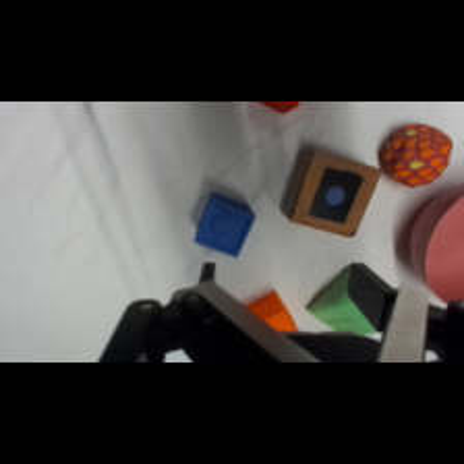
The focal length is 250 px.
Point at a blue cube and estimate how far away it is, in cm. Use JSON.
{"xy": [224, 226], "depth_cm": 29.3}
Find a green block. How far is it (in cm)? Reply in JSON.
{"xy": [334, 307], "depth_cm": 34.4}
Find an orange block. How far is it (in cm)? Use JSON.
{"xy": [272, 309], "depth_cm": 34.0}
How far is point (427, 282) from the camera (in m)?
0.31
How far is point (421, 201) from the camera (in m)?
0.35
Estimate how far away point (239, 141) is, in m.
0.31
